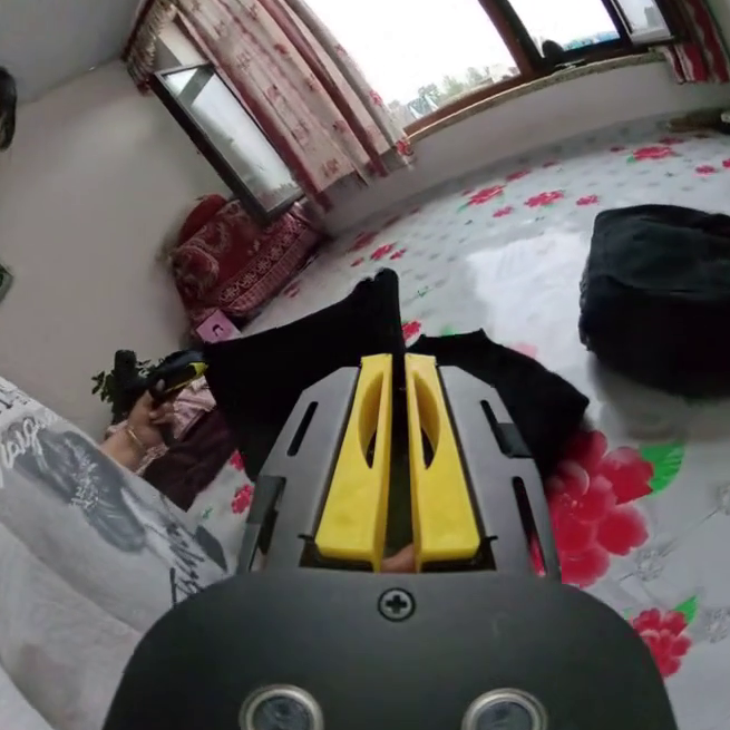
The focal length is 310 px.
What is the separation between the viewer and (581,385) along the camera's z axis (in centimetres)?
44.7

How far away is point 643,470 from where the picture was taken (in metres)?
0.297

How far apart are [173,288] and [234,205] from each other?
79.3 centimetres

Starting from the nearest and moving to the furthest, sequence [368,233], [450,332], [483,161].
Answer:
[450,332], [483,161], [368,233]

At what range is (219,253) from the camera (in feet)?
6.541

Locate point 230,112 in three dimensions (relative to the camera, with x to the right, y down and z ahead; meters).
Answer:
(-1.140, -2.050, 1.950)

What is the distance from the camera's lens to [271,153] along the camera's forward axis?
2.218 metres

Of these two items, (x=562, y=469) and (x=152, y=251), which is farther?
(x=152, y=251)

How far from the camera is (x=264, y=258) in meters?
2.163

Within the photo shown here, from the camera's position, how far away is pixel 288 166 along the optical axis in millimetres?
2150

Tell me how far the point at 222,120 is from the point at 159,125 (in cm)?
57.1

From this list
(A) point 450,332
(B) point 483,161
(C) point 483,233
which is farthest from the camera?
(B) point 483,161

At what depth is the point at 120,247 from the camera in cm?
184.8

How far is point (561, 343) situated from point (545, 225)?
0.564 meters

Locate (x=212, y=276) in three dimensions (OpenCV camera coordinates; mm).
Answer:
(-1056, -597, 1981)

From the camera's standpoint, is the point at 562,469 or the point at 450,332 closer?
the point at 562,469

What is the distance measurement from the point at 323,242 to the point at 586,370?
2.360 m

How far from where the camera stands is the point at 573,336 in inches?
20.56

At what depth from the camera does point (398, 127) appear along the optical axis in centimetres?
158.0

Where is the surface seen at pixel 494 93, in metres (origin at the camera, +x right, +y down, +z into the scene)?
(0.732, -1.598, 1.327)

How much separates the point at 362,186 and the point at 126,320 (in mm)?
1982

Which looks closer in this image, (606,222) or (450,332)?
(606,222)

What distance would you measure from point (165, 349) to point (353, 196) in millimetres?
1827
